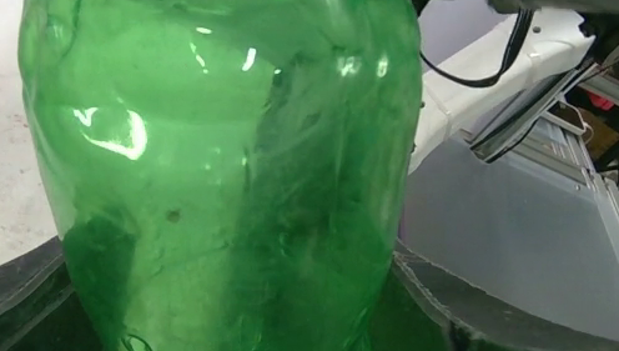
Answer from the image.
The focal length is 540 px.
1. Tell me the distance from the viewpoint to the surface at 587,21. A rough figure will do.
Maybe 468 millimeters.
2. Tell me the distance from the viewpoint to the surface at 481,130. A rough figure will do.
Maybe 767 millimeters.
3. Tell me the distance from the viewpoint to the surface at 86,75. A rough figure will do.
Maybe 65 millimeters.
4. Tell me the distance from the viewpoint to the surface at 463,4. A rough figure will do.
Maybe 694 millimeters.
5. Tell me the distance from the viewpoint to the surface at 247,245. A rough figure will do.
Maybe 73 millimeters.
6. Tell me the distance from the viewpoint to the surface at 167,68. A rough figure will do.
Maybe 64 millimeters.
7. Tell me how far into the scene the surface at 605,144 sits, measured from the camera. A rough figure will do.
Approximately 1528 millimeters.
